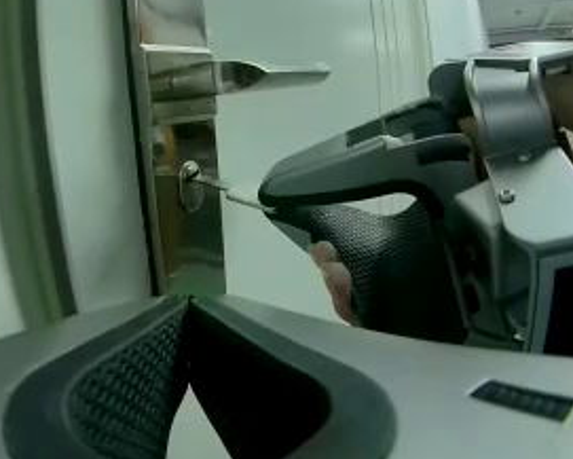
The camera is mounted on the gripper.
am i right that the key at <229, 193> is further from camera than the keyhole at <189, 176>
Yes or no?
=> yes
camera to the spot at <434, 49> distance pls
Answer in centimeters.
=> about 84.4 cm
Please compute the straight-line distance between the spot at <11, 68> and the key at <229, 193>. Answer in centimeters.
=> about 18.8 cm
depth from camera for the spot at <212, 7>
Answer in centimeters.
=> about 21.6 cm
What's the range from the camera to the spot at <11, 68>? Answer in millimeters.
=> about 118 mm
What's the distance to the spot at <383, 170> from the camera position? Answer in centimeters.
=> about 15.2 cm
